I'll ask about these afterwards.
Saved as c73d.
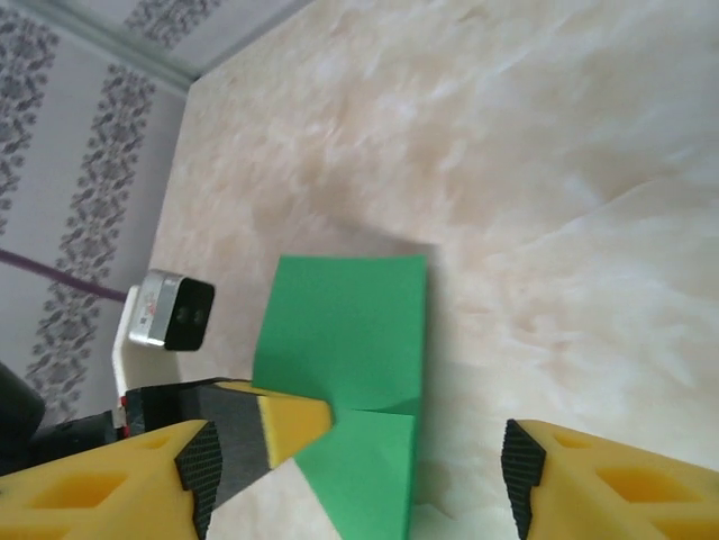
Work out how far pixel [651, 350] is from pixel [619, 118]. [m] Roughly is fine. 0.12
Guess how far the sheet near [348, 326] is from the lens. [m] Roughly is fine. 0.26
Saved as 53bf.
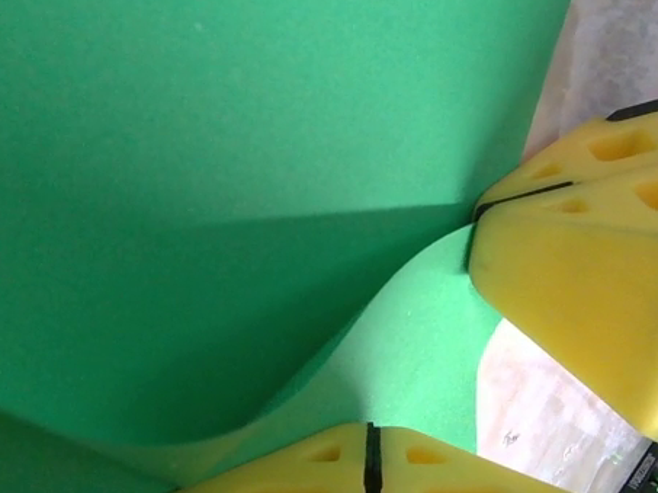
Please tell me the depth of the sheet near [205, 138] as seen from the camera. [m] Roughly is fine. 0.05
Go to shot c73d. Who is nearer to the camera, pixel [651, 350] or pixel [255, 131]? pixel [651, 350]
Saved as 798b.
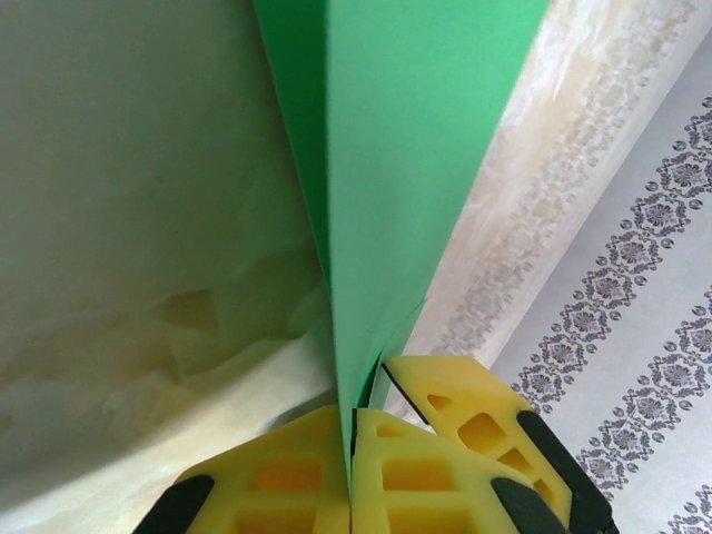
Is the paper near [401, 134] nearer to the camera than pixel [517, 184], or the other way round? paper near [401, 134]
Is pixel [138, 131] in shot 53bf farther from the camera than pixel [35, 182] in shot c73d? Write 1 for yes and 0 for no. 0
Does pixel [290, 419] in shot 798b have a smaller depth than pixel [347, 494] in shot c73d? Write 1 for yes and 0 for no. 1
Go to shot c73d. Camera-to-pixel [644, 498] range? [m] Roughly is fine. 0.07
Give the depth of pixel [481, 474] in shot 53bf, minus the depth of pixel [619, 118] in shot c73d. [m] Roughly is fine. -0.15
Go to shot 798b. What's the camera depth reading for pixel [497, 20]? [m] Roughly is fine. 0.09
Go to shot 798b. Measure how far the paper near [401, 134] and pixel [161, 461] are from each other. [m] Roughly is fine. 0.08
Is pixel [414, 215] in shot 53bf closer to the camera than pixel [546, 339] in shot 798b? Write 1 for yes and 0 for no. 1
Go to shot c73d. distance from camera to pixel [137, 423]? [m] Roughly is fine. 0.21
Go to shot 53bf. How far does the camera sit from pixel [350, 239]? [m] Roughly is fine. 0.08
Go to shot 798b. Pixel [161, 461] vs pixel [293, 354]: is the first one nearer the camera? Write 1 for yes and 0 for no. 1
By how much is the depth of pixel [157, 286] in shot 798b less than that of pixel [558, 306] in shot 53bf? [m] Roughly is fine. 0.02
